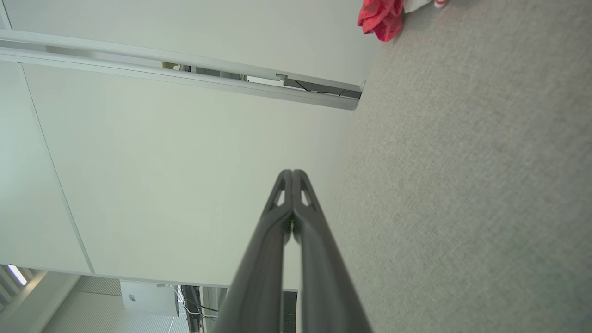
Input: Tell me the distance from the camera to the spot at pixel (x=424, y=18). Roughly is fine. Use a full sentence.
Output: The estimated depth of the spot at pixel (x=424, y=18) from the camera is 22 cm.
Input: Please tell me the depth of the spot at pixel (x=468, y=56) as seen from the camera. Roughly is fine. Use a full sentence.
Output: The spot at pixel (x=468, y=56) has a depth from the camera of 16 cm.
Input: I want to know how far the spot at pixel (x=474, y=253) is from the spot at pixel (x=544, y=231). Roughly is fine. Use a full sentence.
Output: The actual distance between the spot at pixel (x=474, y=253) and the spot at pixel (x=544, y=231) is close to 4 cm.
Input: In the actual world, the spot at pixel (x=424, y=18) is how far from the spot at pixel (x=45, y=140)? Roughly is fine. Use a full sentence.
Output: distance from the spot at pixel (x=424, y=18) to the spot at pixel (x=45, y=140) is roughly 113 cm
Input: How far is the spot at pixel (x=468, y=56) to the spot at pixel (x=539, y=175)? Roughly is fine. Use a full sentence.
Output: From the spot at pixel (x=468, y=56) to the spot at pixel (x=539, y=175) it is 10 cm.
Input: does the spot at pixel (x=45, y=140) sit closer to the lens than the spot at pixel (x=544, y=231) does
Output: No
